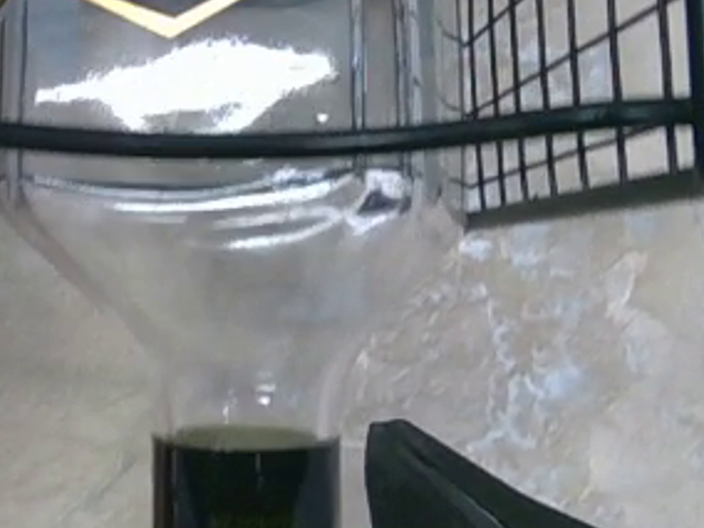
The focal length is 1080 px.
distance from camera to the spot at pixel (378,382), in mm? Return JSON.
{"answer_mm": 229}

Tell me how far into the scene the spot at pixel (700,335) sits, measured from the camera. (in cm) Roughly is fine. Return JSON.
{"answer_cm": 24}

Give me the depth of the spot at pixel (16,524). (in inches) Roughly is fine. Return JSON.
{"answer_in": 8}

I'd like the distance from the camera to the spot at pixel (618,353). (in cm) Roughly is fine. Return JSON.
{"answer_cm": 24}

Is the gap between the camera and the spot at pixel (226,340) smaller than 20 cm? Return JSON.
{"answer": true}

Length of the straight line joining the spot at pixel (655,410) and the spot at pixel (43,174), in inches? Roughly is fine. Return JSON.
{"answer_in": 6}

